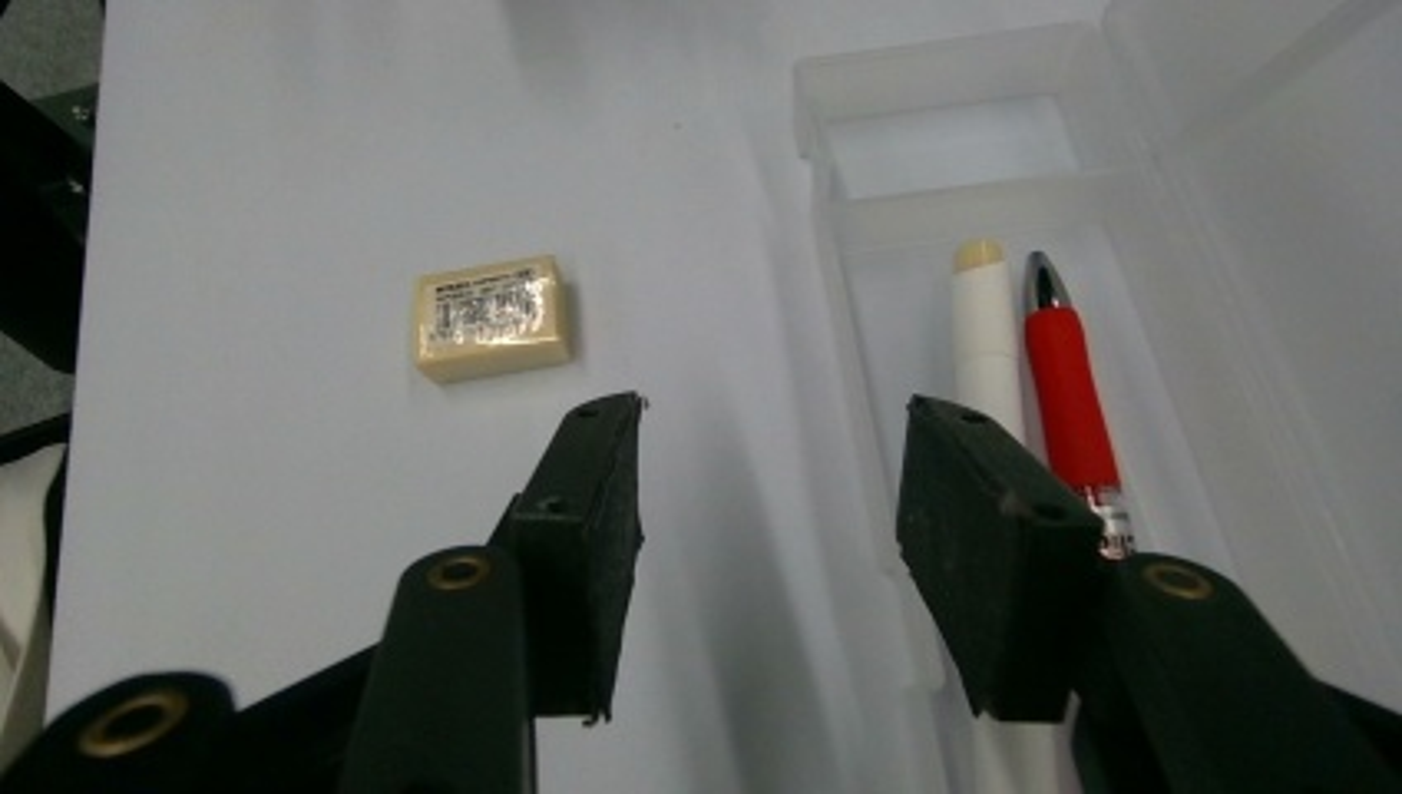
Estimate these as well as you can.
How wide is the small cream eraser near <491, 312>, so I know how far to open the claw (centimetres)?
about 3.3 centimetres
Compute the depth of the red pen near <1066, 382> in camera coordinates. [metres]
about 0.144 metres
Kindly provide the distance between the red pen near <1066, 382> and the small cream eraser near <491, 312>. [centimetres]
about 12.1 centimetres
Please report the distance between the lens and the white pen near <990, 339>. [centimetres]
about 14.9 centimetres
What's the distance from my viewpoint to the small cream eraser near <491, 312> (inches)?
about 6.2 inches
